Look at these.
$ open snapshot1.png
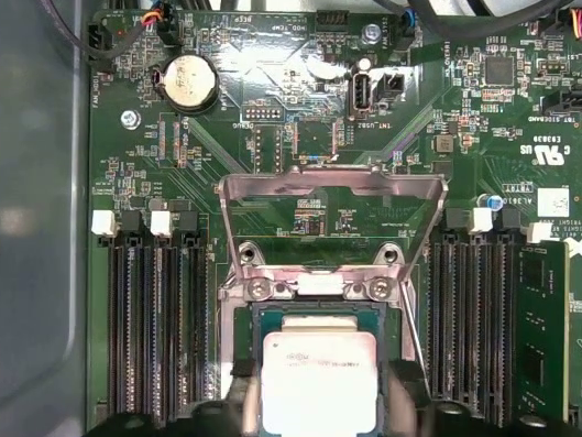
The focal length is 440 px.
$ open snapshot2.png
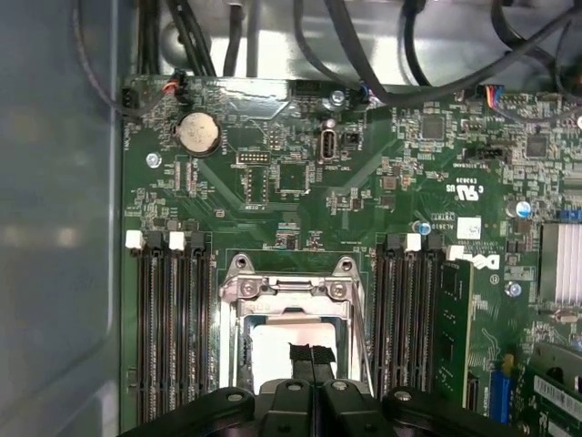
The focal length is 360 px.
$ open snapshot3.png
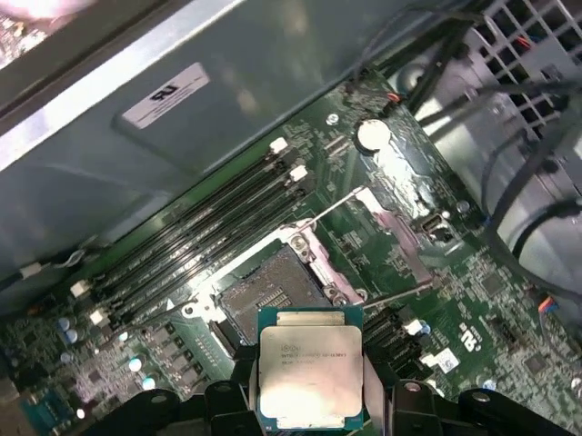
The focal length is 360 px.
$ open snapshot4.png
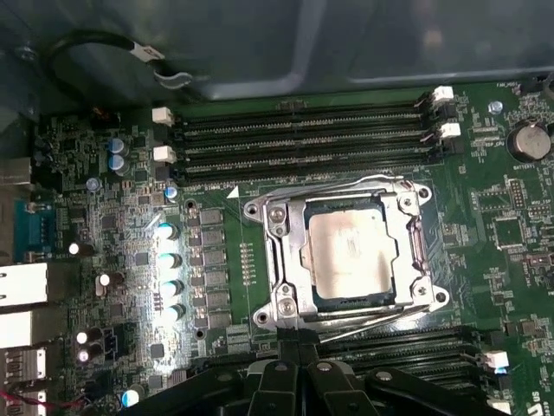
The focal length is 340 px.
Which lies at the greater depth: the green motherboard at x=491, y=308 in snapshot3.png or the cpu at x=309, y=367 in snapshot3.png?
Between the green motherboard at x=491, y=308 in snapshot3.png and the cpu at x=309, y=367 in snapshot3.png, the object deeper in the scene is the green motherboard.

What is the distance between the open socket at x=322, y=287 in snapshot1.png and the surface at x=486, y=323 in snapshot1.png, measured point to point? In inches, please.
A straight line from the open socket at x=322, y=287 in snapshot1.png to the surface at x=486, y=323 in snapshot1.png would be 2.6 inches long.

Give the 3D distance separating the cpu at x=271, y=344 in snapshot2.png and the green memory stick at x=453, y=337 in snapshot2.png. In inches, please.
The segment joining the cpu at x=271, y=344 in snapshot2.png and the green memory stick at x=453, y=337 in snapshot2.png has a length of 3.5 inches.

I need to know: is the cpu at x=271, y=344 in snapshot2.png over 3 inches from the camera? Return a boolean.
true

